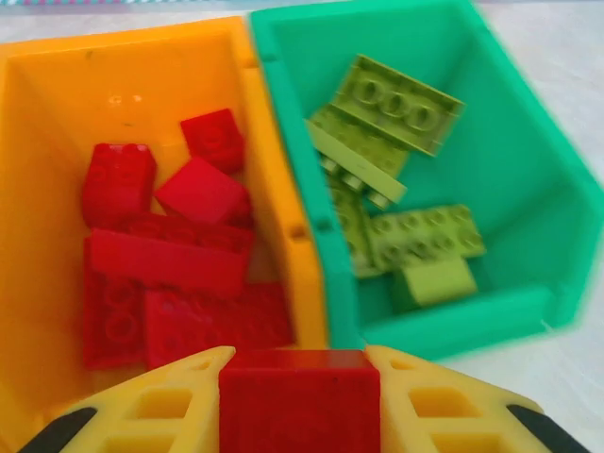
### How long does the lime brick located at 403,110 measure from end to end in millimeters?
About 63 millimetres, I think.

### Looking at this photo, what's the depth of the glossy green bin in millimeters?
The depth is 184 millimetres.

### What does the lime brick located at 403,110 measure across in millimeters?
roughly 33 millimetres

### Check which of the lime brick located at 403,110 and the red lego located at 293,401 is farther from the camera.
The lime brick, it's more distant.

